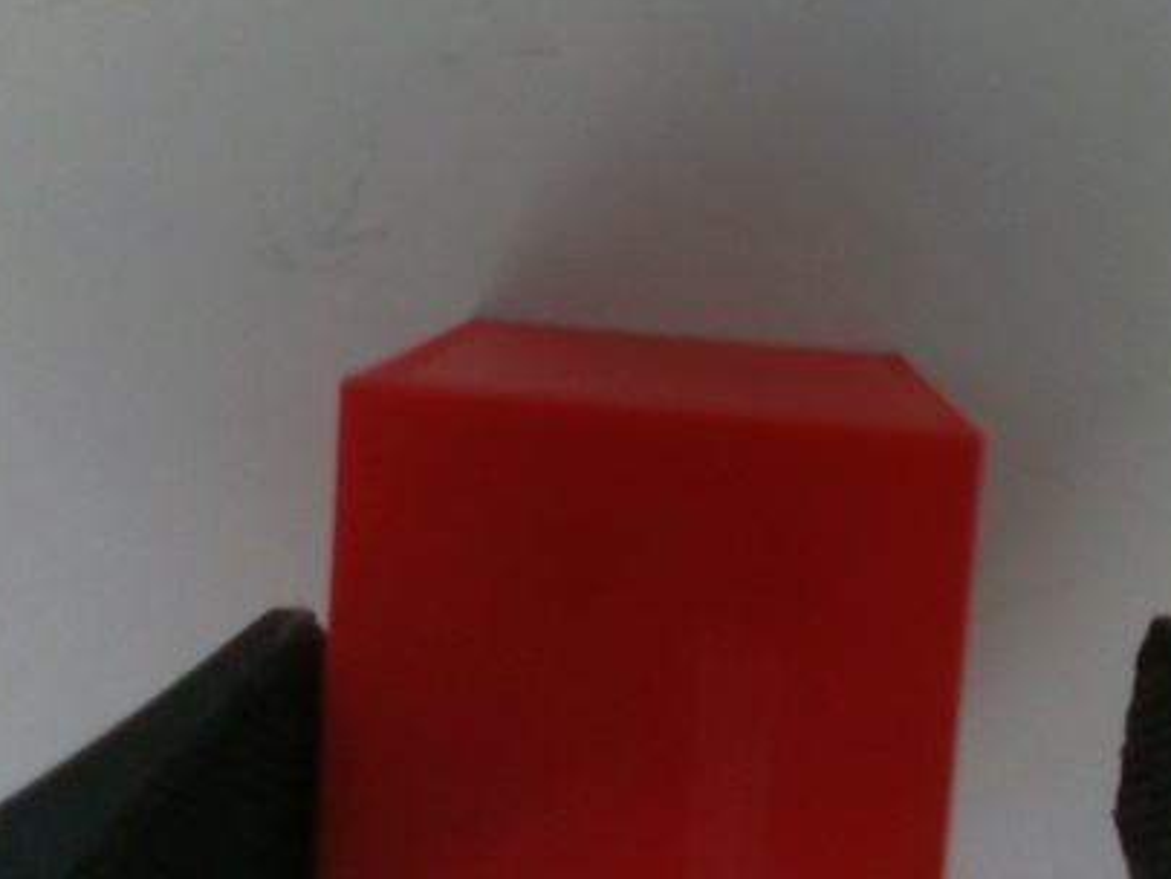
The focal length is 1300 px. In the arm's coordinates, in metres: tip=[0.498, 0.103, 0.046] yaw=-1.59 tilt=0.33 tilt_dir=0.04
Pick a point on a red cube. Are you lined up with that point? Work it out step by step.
Red cube: pixel (654, 519)
Going straight down, the gripper lands at: (720, 717)
Error right in the image ≈ -0.005 m
Error up in the image ≈ 0.021 m
Image right, in the arm's axes = (cos(yaw), sin(yaw)) = (cos(-1.59), sin(-1.59)) = (-0.019, -1.000)
Image up, in the arm's axes = (-sin(yaw), cos(yaw)) = (1.000, -0.019)
Move = error right × image right + error up × image up = -0.005 × (-0.019, -1.000) + 0.021 × (1.000, -0.019) = (0.021, 0.005) m
Target = tip + move = (0.498, 0.103) + (0.021, 0.005) = (0.519, 0.108) m
Length of the move = √(0.021² + 0.005²) = 0.022 m
Lined up (within 0.02 m)? 0.022 ≥ 0.02, so no
